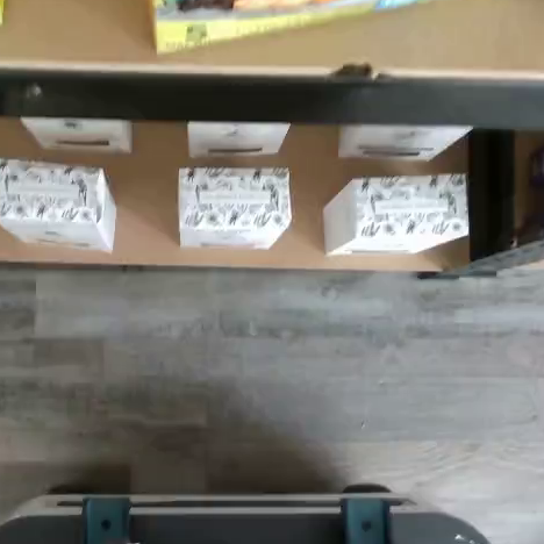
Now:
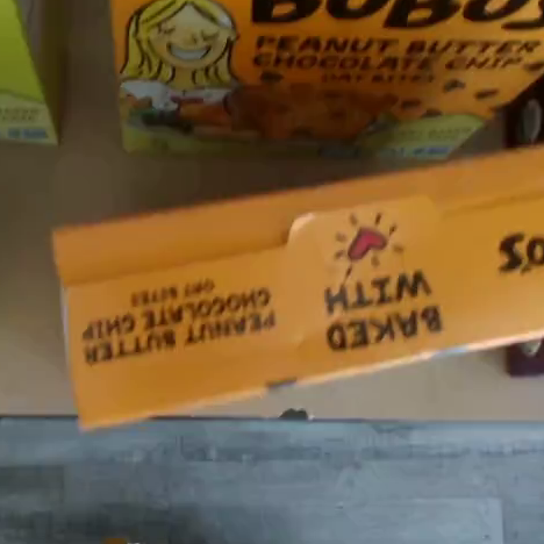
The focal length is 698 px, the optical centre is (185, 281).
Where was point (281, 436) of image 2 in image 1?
[323, 313]
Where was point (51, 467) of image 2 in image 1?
[90, 341]
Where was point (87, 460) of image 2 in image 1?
[126, 335]
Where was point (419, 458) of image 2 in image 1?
[465, 337]
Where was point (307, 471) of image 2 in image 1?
[349, 348]
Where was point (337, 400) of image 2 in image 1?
[406, 55]
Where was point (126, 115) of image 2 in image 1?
out of view
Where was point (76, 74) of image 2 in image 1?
out of view
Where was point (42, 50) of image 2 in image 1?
out of view
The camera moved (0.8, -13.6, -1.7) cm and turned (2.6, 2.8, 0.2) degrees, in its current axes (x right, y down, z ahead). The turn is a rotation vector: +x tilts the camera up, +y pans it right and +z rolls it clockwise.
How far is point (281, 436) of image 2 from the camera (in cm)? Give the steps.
Same point in image 1: (323, 313)
Lens distortion: small
With the camera's turn undone = (323, 313) rotated by (-2.6, -2.8, -0.2) degrees = (288, 344)
Disparity in y = 344 - 436 = -92 px
Pixels from centre = 344 - 281 = 63 px
Depth = (focal length * move down - pixels from centre * move ahead) / disparity = (698 * (-13.6) - 63 * (-1.7)) / (-92) = (-9492.8 - (-107.1)) / (-92) = -9385.7 / (-92) = 102.0 cm
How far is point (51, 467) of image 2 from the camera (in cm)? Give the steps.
Same point in image 1: (90, 341)
Lens distortion: small
With the camera's turn undone = (90, 341) rotated by (-2.6, -2.8, -0.2) degrees = (55, 374)
Disparity in y = 374 - 467 = -93 px
Pixels from centre = 374 - 281 = 93 px
Depth = (focal length * move down - pixels from centre * move ahead) / disparity = (698 * (-13.6) - 93 * (-1.7)) / (-93) = (-9492.8 - (-158.1)) / (-93) = -9334.7 / (-93) = 100.4 cm
